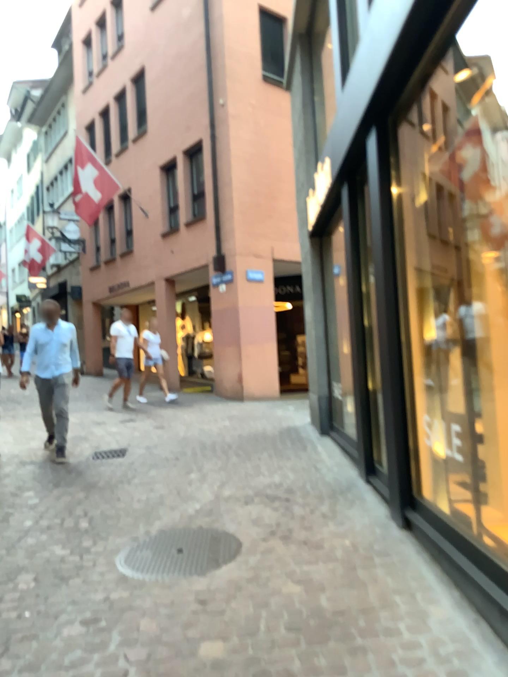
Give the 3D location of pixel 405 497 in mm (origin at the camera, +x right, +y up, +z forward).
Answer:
(890, -973, 3283)

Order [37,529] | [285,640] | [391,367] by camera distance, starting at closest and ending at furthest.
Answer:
[285,640] → [391,367] → [37,529]

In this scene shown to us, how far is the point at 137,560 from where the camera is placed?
120 inches

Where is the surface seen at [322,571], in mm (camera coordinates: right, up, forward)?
(348, -1195, 2789)

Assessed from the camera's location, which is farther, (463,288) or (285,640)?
(463,288)

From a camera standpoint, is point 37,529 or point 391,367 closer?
point 391,367

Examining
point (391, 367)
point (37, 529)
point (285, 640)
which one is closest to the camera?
point (285, 640)

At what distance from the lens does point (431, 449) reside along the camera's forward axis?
2867mm

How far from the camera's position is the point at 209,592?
266 centimetres

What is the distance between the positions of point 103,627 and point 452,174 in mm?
3126

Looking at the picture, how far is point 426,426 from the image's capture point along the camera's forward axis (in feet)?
9.46

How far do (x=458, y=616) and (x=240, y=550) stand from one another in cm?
124

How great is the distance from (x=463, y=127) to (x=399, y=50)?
0.86 meters

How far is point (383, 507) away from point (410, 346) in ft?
3.75

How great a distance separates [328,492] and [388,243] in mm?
1851

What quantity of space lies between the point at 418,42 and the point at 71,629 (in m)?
3.19

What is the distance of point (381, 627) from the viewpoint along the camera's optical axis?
2252 mm

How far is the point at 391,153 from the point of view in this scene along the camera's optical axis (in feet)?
11.2

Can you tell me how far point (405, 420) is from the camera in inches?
130

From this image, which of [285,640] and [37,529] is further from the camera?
[37,529]

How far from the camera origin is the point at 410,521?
3.11 m

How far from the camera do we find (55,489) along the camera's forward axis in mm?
4578

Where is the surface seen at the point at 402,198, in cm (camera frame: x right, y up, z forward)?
(91, 81, 343)
